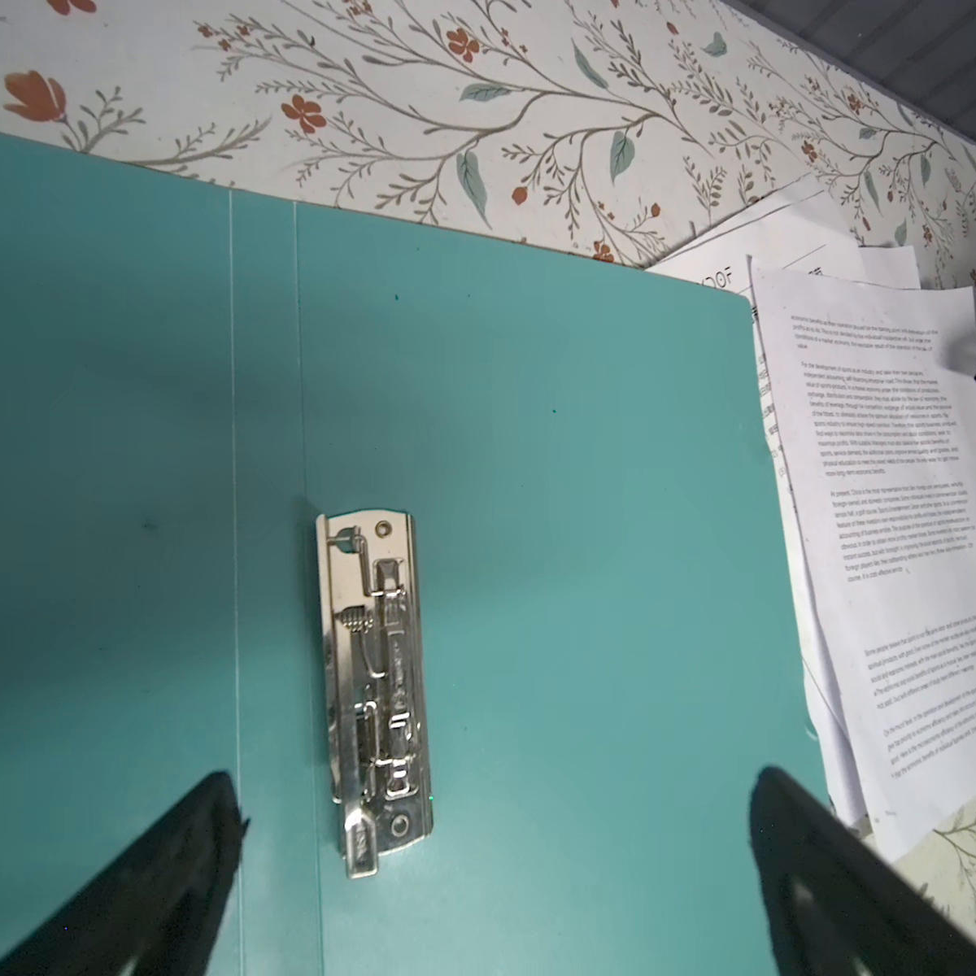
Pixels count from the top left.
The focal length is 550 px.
the metal clip measured width: 3.1 centimetres
